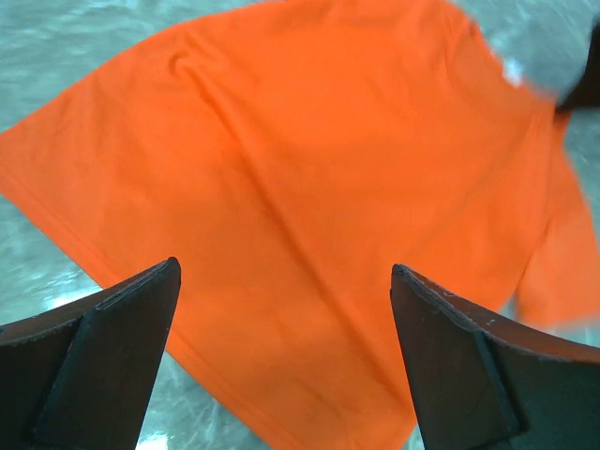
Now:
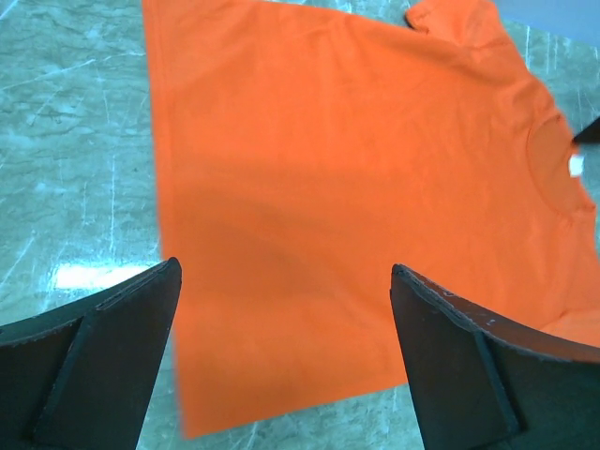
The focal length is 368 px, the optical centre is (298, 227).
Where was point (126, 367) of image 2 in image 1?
on the gripper
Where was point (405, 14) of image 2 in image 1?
out of view
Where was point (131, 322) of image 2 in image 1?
on the gripper
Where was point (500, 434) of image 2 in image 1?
on the gripper
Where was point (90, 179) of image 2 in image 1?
out of view
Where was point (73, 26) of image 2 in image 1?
out of view
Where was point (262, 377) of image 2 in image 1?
[212, 344]
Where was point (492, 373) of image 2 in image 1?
on the gripper
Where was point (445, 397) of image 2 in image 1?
on the gripper
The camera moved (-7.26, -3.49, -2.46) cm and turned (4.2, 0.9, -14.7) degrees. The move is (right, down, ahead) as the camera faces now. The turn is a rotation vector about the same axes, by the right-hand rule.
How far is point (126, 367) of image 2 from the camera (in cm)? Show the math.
In image 1: it moves with the camera, so can't triangulate
Estimated depth ≈ 10.4 cm
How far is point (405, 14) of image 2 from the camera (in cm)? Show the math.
In image 1: out of view, so can't triangulate
Estimated depth ≈ 51.0 cm
